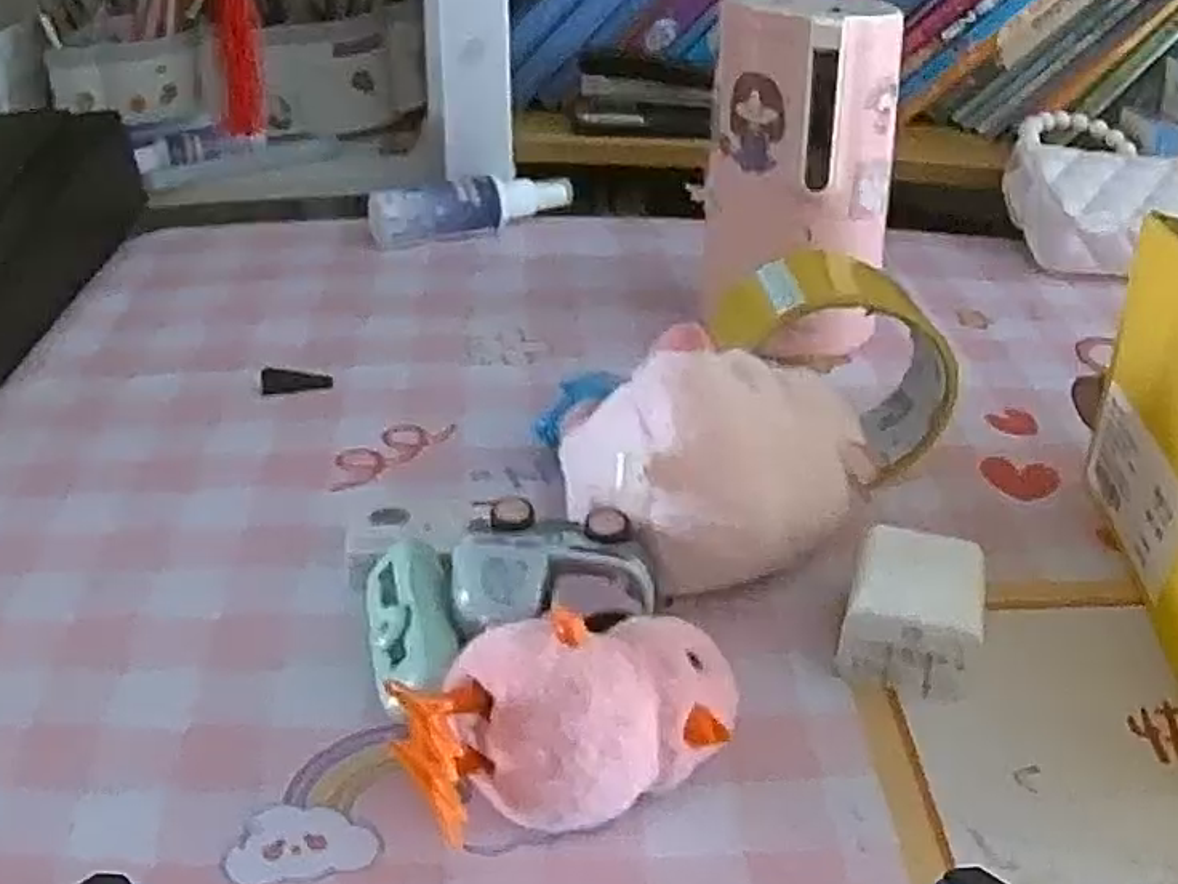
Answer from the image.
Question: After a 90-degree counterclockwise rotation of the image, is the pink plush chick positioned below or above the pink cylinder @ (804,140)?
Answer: Below

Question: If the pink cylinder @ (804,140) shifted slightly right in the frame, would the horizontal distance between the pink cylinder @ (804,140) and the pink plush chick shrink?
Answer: No

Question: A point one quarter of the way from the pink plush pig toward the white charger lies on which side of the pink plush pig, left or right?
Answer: Right

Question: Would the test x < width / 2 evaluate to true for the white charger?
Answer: No

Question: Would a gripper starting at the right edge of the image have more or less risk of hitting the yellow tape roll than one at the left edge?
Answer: More

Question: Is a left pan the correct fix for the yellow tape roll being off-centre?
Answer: No

